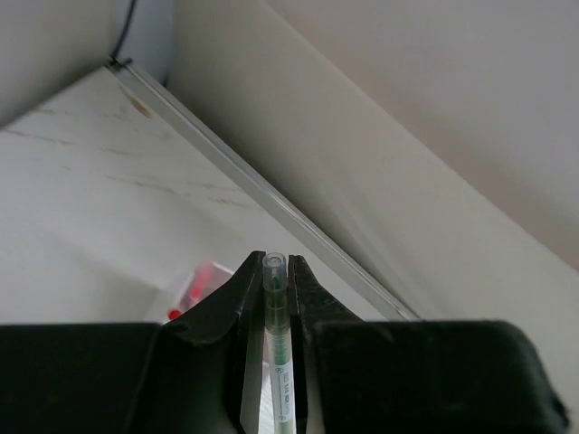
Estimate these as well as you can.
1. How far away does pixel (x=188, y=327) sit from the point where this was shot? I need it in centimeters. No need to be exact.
7 cm.
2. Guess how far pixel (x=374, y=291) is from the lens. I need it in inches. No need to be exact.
21 in.
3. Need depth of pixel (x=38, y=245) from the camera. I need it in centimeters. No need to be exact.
32 cm.
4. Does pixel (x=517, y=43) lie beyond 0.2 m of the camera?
Yes.
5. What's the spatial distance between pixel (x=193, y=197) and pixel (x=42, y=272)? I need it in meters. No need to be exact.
0.16 m.
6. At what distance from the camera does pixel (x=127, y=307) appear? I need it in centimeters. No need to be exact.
34 cm.
